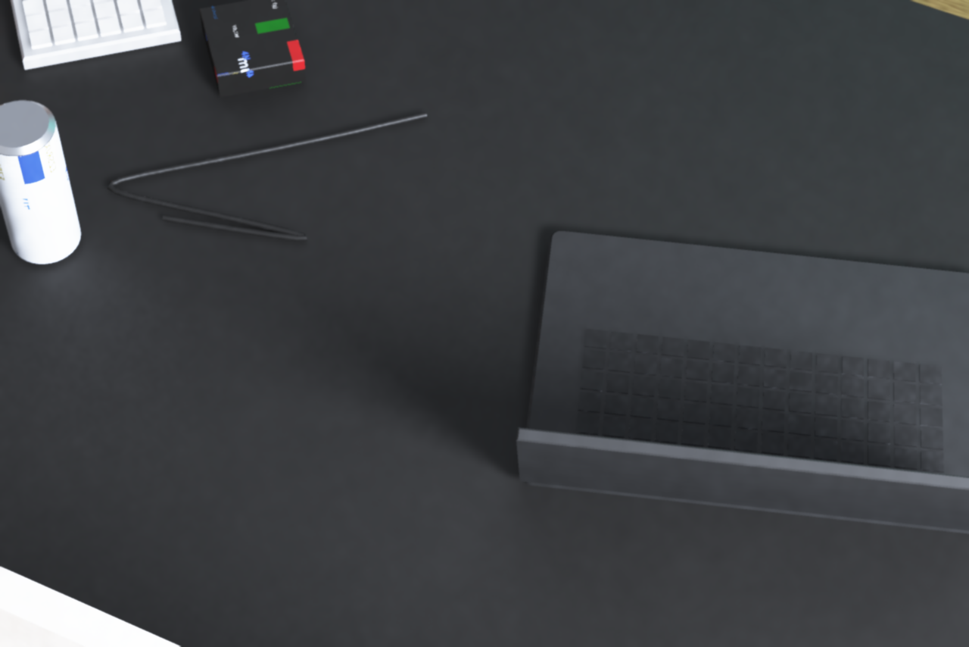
**Say the depth of the surface at (657,25).
1) 9.0 feet
2) 5.5 feet**
2

**How far into the scene is the can at pixel (35,185), counting from the camera?
1) 7.5 feet
2) 4.7 feet
3) 3.0 feet**
2

**What is the true 3D distance from the can at pixel (35,185) to the laptop at pixel (752,381)?
1) 2.9 feet
2) 1.8 feet**
2

**Please estimate how far the surface at (657,25) lies from the surface at (31,169).
1) 1.2 feet
2) 1.8 feet**
2

**Let me know whether the laptop at pixel (752,381) is farther from the camera than 3 feet.
1) No
2) Yes**
2

**Guess how far the surface at (645,419) is from the lens.
1) 4.7 feet
2) 2.5 feet**
1

